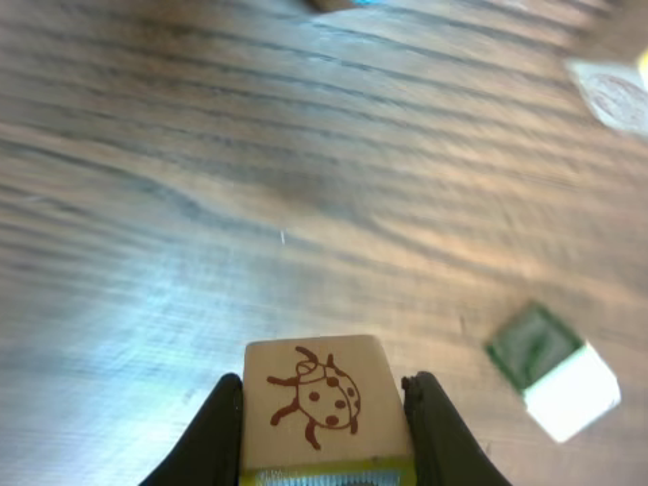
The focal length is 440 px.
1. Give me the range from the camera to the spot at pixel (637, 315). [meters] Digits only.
0.189
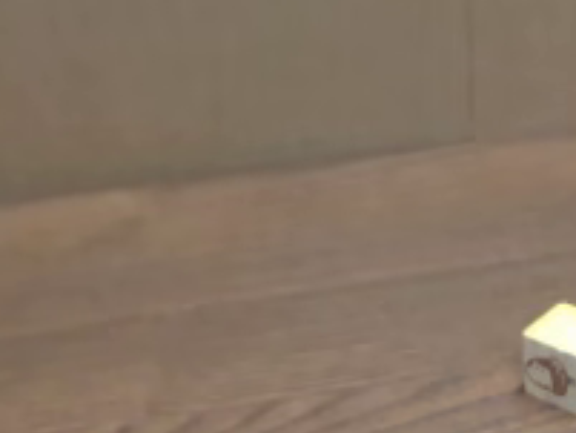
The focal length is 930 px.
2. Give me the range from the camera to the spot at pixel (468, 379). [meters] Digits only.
0.396
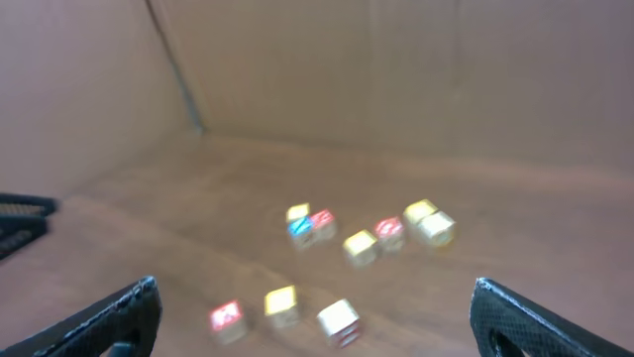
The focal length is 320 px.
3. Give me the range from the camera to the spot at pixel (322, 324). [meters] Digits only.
0.370
